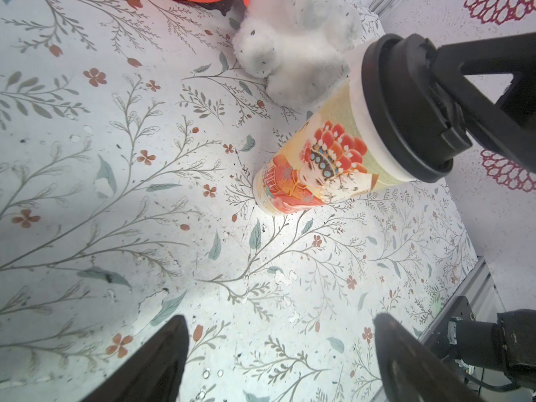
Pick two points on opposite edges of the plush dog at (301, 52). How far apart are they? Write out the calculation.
Real size ≈ 12.0 cm
Endpoints: (234, 52), (343, 52)
Size in the image = 343 - 234 = 109 px
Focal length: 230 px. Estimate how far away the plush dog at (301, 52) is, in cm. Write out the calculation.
Depth = focal length · real size / size in the image = 230 · 12.0 / 109 = 25.3 cm
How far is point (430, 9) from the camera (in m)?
0.62
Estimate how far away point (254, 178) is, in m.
0.26
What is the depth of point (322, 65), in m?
0.27
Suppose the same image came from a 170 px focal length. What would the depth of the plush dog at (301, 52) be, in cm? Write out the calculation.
Depth = focal length · real size / size in the image = 170 · 12.0 / 109 = 18.7 cm
